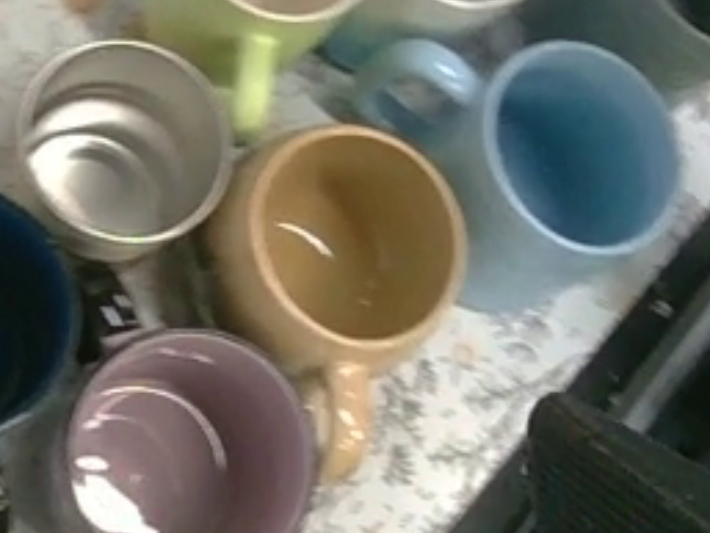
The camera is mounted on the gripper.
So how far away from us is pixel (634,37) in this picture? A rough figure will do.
Its depth is about 54 centimetres.
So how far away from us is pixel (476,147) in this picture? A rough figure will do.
Its depth is about 48 centimetres.
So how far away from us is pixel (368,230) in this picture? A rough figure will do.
Its depth is about 49 centimetres.
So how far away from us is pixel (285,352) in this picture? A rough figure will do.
Its depth is about 44 centimetres.
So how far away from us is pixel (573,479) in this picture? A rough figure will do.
Its depth is about 13 centimetres.
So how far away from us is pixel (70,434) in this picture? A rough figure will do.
Its depth is about 38 centimetres.
